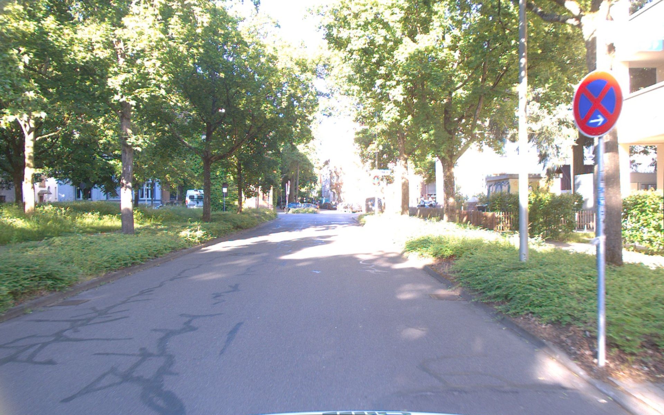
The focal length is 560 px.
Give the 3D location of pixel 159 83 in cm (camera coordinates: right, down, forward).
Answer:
(-569, -369, 1786)

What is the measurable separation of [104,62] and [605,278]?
14.1 m

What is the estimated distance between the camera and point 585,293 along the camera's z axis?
7.01m

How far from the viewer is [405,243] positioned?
61.5 feet

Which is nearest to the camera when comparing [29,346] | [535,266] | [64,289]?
[29,346]

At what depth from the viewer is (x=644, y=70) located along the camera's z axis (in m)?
27.1

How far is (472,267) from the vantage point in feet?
33.7

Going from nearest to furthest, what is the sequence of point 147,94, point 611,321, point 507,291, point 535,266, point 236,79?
point 611,321
point 507,291
point 535,266
point 147,94
point 236,79

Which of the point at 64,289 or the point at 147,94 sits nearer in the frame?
the point at 64,289

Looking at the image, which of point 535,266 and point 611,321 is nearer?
point 611,321

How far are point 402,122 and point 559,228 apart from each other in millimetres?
6400

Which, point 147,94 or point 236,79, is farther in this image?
point 236,79

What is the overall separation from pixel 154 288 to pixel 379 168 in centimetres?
2632

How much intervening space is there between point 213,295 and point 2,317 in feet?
10.3

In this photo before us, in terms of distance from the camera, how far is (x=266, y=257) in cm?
1642

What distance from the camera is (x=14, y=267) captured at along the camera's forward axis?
888 centimetres

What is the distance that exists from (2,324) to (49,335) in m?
1.44

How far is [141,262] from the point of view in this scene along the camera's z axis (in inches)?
550

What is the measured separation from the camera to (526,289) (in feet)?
25.1

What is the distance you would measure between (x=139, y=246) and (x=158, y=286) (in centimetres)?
441

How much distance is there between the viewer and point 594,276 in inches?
293

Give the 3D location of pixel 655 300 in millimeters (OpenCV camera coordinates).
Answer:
(3431, 991, 6019)

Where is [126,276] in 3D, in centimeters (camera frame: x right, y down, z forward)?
(-479, 157, 1265)
